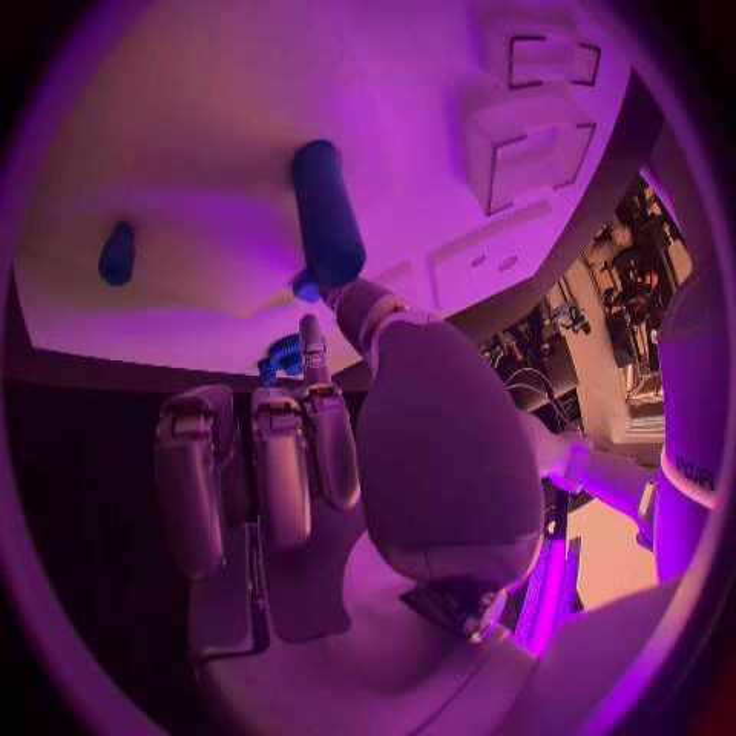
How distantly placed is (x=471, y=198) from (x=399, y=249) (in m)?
0.055

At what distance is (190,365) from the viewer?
0.518 feet

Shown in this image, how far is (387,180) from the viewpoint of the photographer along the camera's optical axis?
82 millimetres

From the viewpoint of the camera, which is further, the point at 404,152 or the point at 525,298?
the point at 525,298

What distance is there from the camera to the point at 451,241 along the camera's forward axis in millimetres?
134

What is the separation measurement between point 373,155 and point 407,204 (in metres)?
0.035

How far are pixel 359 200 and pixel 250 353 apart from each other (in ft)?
0.520

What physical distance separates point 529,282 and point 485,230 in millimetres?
230

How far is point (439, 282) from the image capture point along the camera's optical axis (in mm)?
176

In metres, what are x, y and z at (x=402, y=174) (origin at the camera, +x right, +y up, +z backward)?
(0.018, 0.073, -0.080)

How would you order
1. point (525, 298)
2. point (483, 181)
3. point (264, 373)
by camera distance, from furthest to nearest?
point (525, 298), point (264, 373), point (483, 181)

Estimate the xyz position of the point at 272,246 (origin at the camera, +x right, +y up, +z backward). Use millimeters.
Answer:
(-46, 48, -91)

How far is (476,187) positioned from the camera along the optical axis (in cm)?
8.2

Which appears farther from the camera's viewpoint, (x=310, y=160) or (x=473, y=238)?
(x=473, y=238)

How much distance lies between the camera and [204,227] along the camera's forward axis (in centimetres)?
6.5

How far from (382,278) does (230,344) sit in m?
0.138

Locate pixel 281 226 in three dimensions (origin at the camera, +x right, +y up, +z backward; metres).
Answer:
(-0.039, 0.053, -0.084)

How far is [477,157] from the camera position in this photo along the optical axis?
0.066 m

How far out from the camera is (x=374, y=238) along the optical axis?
4.52 inches

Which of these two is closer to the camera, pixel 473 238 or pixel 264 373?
pixel 473 238

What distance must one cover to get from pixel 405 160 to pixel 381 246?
0.051m

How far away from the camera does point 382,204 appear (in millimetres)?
94

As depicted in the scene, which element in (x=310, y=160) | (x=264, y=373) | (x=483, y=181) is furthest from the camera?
(x=264, y=373)
